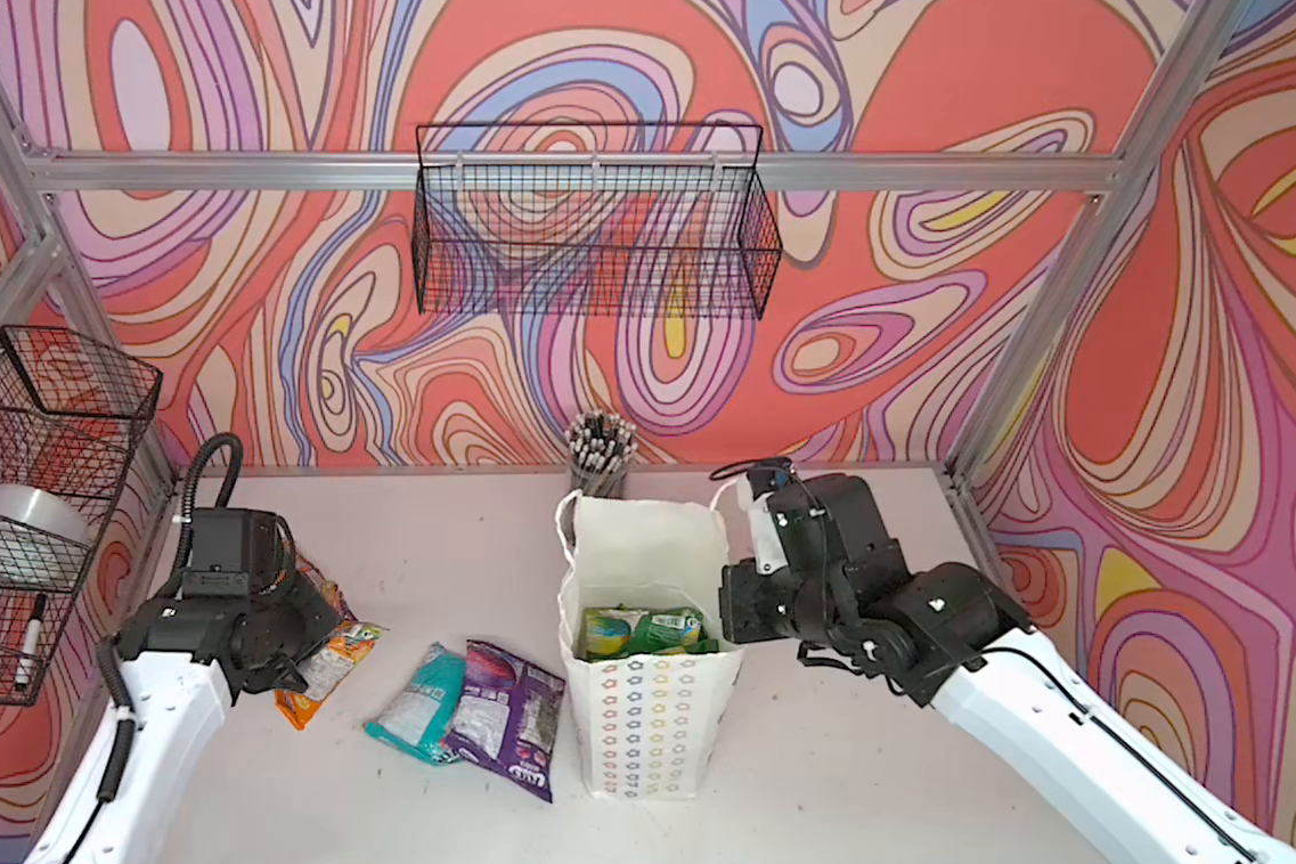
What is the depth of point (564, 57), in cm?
86.4
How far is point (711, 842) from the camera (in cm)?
89.2
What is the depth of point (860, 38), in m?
0.855
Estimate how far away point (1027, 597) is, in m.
1.135
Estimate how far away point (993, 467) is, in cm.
122.0
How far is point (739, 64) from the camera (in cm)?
87.7
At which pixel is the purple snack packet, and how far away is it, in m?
(507, 708), 0.923 m
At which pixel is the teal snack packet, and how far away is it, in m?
(422, 722), 0.931 m
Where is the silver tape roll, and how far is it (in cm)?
(13, 532), 71.1 cm
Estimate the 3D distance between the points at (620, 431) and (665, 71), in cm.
38.9
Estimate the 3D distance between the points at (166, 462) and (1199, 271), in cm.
128.2
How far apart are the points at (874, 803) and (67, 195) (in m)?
1.133
